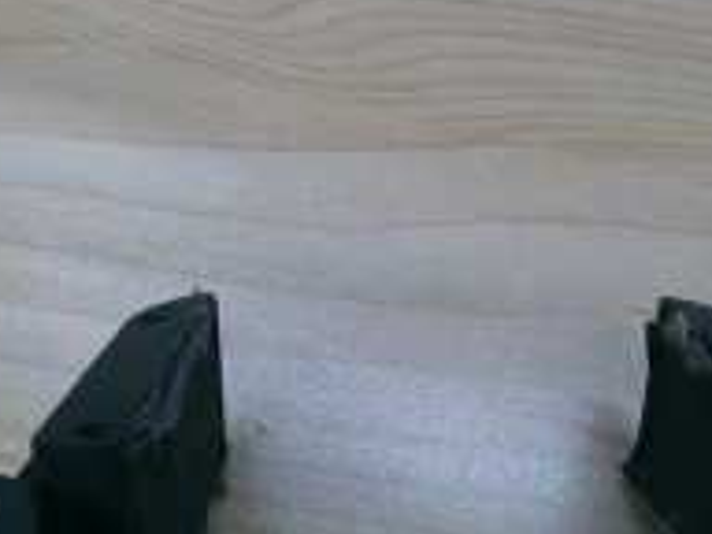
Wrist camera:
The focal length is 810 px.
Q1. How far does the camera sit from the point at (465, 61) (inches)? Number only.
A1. 5.9

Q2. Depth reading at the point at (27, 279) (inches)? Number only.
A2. 4.9

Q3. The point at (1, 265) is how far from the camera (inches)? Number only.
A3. 4.9

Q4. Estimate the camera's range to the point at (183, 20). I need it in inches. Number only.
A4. 6.1

